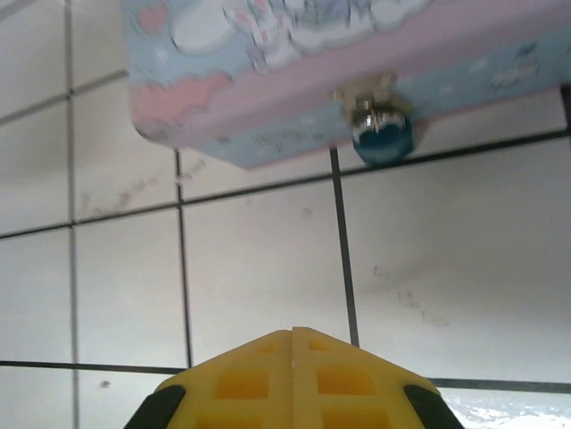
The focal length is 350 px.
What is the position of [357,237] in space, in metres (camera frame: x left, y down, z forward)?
(-0.035, 0.009, 0.173)

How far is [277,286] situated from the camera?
18.8cm

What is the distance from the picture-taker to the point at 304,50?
0.360ft

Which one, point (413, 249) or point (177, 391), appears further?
point (413, 249)

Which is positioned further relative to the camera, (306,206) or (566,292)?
(306,206)

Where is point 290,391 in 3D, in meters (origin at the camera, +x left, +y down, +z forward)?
(-0.001, 0.030, 0.062)

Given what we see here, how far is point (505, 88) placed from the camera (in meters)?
0.135

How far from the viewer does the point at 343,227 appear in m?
0.176

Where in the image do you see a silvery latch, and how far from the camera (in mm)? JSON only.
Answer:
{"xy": [366, 96], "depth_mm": 120}

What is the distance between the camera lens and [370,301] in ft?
0.552

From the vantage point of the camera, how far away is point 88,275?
24.6 cm

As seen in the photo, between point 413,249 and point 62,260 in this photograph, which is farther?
point 62,260

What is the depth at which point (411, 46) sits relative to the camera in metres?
0.097

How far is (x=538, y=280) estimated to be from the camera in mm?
142

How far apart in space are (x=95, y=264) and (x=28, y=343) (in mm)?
93

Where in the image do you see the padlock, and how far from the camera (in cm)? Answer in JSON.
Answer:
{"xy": [382, 141], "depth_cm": 14.5}

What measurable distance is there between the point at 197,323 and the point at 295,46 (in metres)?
0.160

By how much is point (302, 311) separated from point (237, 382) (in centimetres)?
11.2

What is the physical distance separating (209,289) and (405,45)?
6.29 inches
